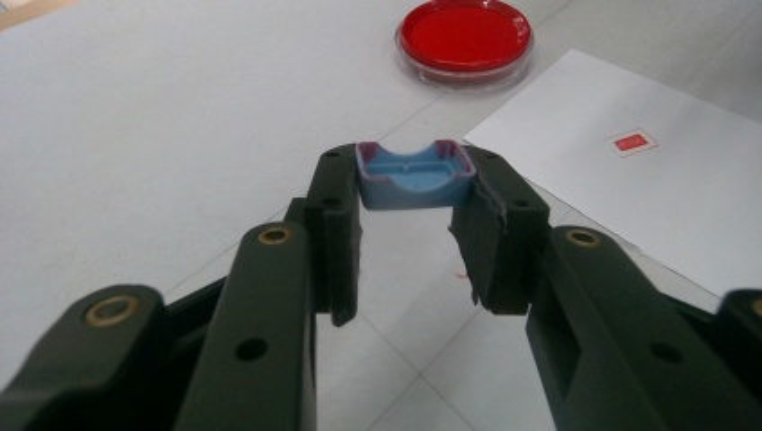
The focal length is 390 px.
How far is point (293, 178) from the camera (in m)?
0.188
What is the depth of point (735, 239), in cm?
15.5
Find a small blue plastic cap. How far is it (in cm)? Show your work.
Location: (414, 173)
Edge pixels: (360, 176), (475, 173)
Apparent span = sqrt((475 - 360)^2 + (176 - 173)^2) = 115 px
Real span ≈ 2.3 cm
Distance from the camera = focal length * real span / apparent span = 390 * 2.3 / 115 = 7.8 cm
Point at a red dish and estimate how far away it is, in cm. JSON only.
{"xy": [464, 38], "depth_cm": 22.6}
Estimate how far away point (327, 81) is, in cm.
23.1
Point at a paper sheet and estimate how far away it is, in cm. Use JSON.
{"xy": [647, 180], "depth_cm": 17.5}
